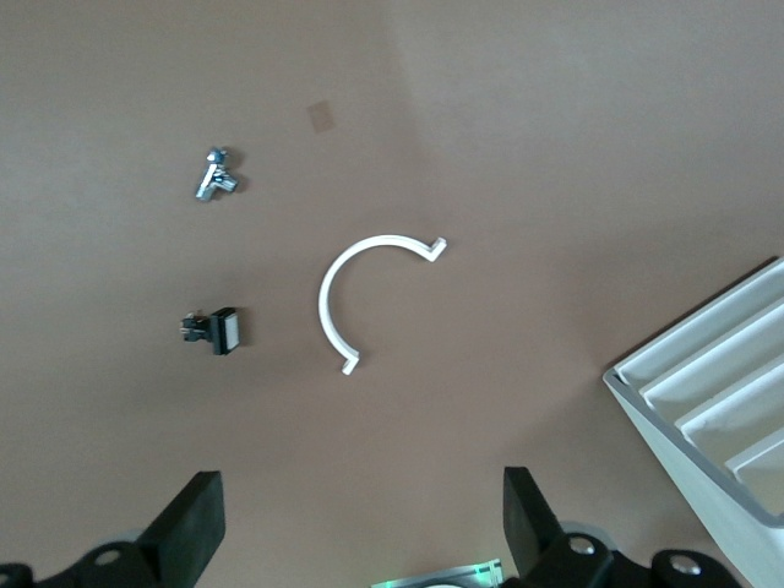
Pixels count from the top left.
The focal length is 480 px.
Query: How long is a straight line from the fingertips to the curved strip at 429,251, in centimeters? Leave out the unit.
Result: 40.2
